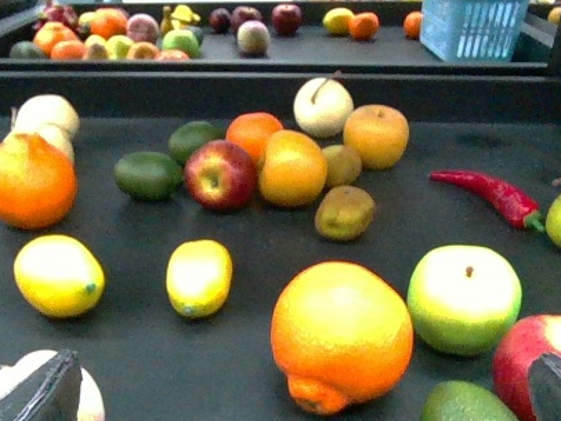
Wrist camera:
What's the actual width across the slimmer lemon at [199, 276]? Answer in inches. 2.4
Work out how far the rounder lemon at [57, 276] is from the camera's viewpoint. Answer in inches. 17.8
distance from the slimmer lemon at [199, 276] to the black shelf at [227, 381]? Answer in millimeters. 100
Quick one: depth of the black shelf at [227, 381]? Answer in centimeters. 41.6
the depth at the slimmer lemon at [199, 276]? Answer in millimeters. 474
